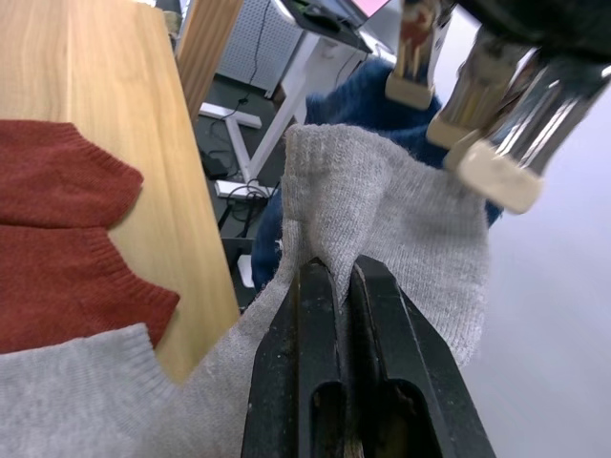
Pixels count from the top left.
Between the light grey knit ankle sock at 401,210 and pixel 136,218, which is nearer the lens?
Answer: the light grey knit ankle sock at 401,210
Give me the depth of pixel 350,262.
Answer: 9.0cm
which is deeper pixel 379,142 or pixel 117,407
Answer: pixel 117,407
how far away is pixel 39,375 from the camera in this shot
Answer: 16.9cm
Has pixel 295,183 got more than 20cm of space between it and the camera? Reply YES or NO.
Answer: NO
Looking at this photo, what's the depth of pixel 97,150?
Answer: 28.2cm
